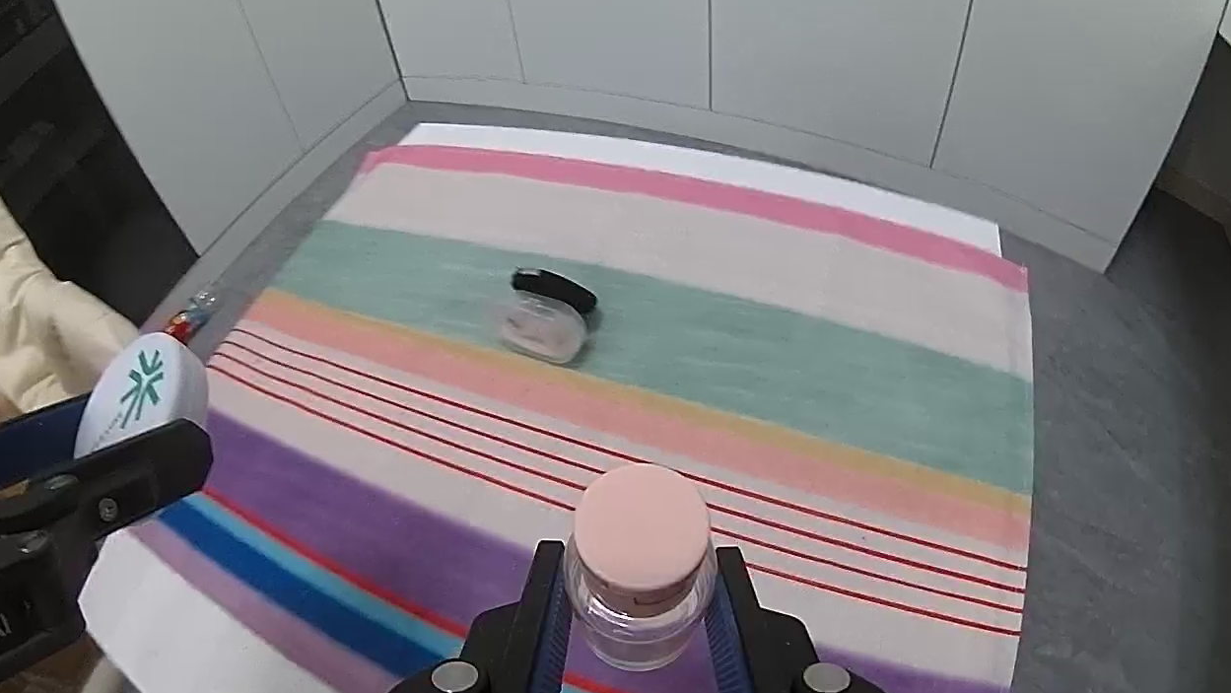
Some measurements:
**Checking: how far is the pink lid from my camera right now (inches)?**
3.3 in

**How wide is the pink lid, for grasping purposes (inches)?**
0.7 in

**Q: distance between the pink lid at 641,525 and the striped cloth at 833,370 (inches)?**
11.2 in

